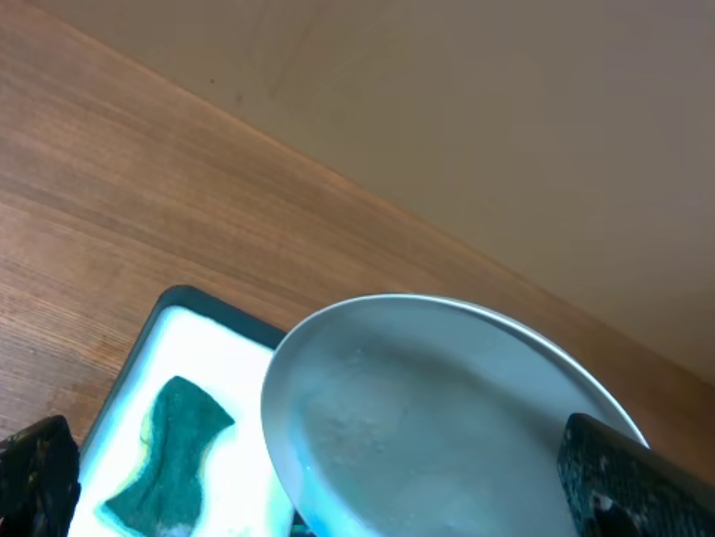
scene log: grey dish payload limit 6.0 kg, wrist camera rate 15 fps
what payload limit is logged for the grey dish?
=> 6.0 kg
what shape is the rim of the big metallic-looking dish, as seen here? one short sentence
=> It looks like an oval from this angle.
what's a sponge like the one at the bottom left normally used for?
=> It's used for scrubbing and wiping things like dishes clean.
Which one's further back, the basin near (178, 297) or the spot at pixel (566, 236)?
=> spot at pixel (566, 236)
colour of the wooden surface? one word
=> Brown
